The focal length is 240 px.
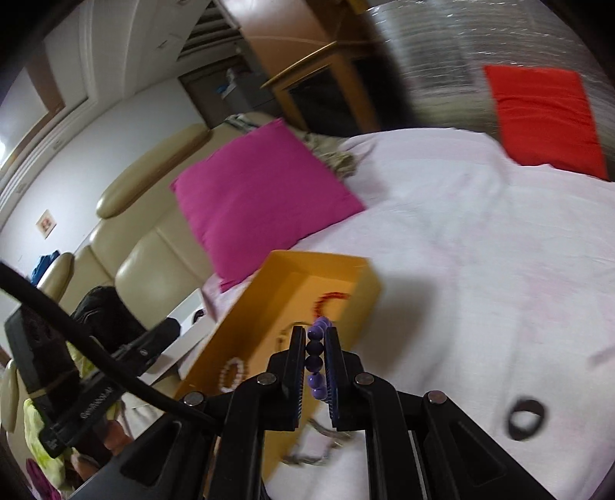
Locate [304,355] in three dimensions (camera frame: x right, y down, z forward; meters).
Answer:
(-0.003, 0.038, 0.101)

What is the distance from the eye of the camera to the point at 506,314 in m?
0.203

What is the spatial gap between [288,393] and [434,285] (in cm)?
27.5

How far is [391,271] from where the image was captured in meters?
0.341

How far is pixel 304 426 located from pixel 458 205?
44.7cm

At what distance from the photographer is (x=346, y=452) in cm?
19.4

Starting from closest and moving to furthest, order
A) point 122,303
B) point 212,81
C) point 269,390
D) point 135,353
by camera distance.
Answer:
1. point 269,390
2. point 135,353
3. point 122,303
4. point 212,81

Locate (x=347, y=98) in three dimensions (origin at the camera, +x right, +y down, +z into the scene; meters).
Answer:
(0.137, -0.645, 0.710)

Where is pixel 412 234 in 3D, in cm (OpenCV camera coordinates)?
(17.2, -6.2, 37.4)

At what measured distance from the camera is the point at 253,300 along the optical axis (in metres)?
0.396

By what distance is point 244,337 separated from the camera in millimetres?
386

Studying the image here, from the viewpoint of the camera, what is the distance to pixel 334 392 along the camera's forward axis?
76mm

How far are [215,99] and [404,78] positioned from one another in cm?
436.8

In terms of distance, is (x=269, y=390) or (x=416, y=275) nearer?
(x=269, y=390)

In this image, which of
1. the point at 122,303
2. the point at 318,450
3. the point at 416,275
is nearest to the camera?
the point at 318,450

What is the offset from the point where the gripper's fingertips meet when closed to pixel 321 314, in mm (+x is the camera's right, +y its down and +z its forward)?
(14, 28, 209)

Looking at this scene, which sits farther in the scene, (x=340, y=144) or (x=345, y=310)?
(x=340, y=144)

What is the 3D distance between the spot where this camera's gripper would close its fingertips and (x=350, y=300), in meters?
0.134

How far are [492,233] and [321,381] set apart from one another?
35.2 centimetres

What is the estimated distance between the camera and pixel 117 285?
0.547 metres

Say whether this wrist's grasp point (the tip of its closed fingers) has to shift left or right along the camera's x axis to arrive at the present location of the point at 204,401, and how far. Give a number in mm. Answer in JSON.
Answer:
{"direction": "left", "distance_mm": 38}

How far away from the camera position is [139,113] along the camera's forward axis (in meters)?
2.552

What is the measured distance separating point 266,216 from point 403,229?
27.9cm

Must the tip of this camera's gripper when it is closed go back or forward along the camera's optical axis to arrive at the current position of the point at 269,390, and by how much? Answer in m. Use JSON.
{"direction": "back", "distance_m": 0.054}

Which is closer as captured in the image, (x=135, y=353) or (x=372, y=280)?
(x=135, y=353)

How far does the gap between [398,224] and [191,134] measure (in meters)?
0.772

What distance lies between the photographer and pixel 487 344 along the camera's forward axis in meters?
0.198
